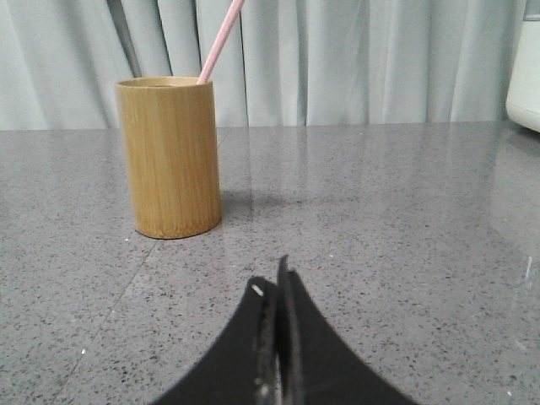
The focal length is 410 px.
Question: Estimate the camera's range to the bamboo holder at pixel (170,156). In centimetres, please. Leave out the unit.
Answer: 33.7

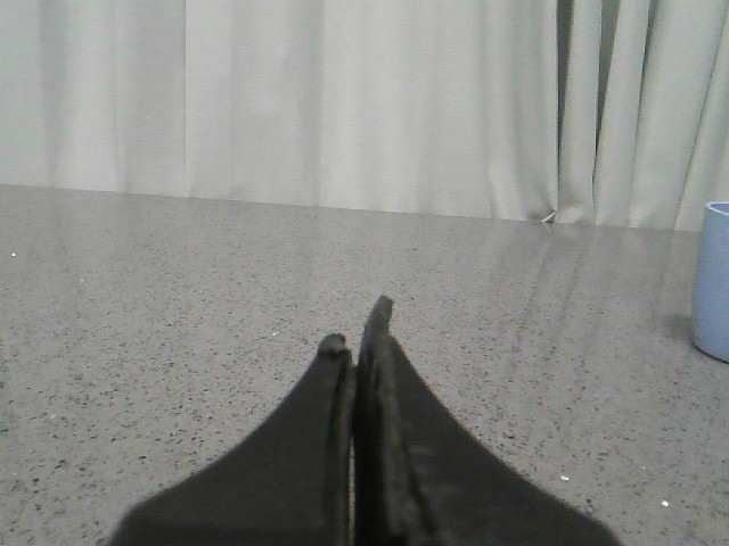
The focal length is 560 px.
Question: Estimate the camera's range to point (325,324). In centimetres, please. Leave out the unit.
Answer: 41.4

